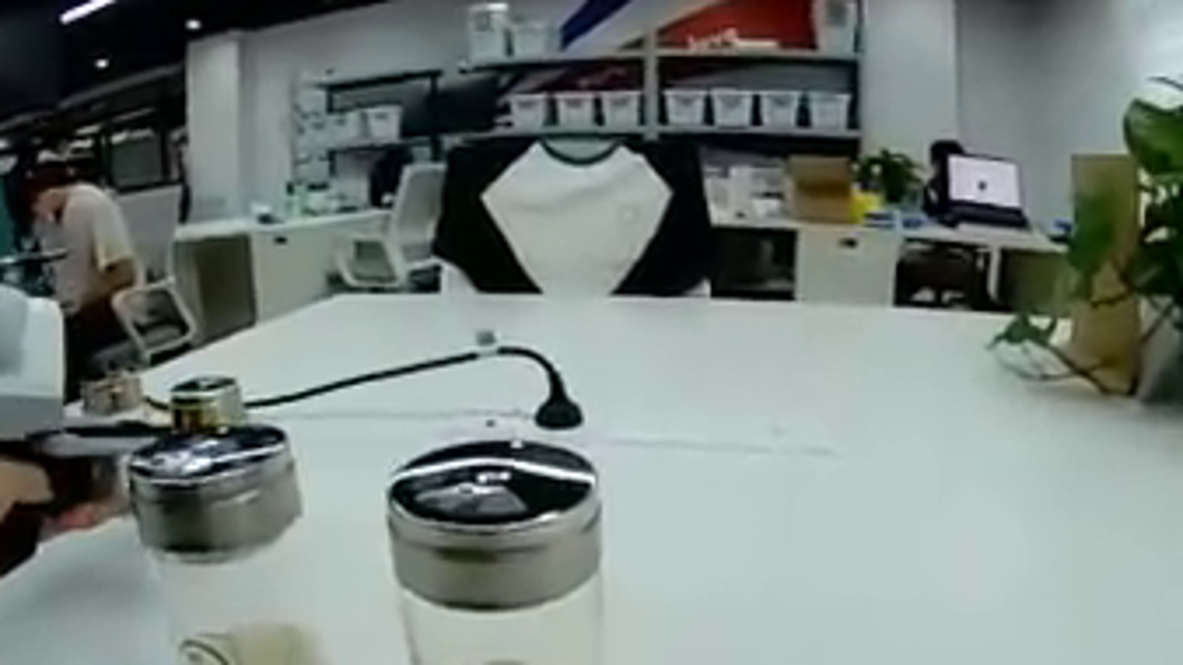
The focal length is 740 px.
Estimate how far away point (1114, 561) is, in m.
0.338
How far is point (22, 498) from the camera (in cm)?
26.3
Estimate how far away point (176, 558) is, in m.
0.184
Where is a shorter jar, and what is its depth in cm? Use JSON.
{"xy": [495, 519], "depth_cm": 16.2}
